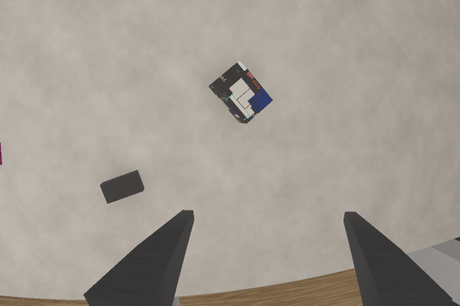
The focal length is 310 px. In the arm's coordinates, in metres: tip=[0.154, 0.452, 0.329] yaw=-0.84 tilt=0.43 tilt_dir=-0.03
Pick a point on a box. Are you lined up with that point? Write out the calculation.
Box: at (240, 92)
Spot straight below the gripper: (210, 154)
Gap right in the picture ≈ 0.033 m
Gap up in the picture ≈ 0.085 m
Picture right, in the arm's axes = (cos(yaw), sin(yaw)) = (cos(-0.84), sin(-0.84)) = (0.667, -0.745)
Picture up, in the arm's axes = (-sin(yaw), cos(yaw)) = (0.745, 0.667)
Move = gap right × picture right + gap up × picture up = 0.033 × (0.667, -0.745) + 0.085 × (0.745, 0.667) = (0.085, 0.032) m
Goal = tip + move = (0.154, 0.452) + (0.085, 0.032) = (0.239, 0.484) m
Distance to move = √(0.085² + 0.032²) = 0.091 m
Lined up (within 0.02 m)? 0.091 ≥ 0.02, so no
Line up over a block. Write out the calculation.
Block: at (122, 186)
Spot straight below the gripper: (210, 154)
Gap right in the picture ≈ -0.127 m
Gap up in the picture ≈ -0.038 m
Picture right, in the arm's axes = (cos(yaw), sin(yaw)) = (cos(-0.84), sin(-0.84)) = (0.667, -0.745)
Picture up, in the arm's axes = (-sin(yaw), cos(yaw)) = (0.745, 0.667)
Move = gap right × picture right + gap up × picture up = -0.127 × (0.667, -0.745) + (-0.038) × (0.745, 0.667) = (-0.113, 0.069) m
Goal = tip + move = (0.154, 0.452) + (-0.113, 0.069) = (0.041, 0.521) m
Distance to move = √((-0.113)² + 0.069²) = 0.132 m
Lined up already (within 0.02 m)? 0.132 ≥ 0.02, so no
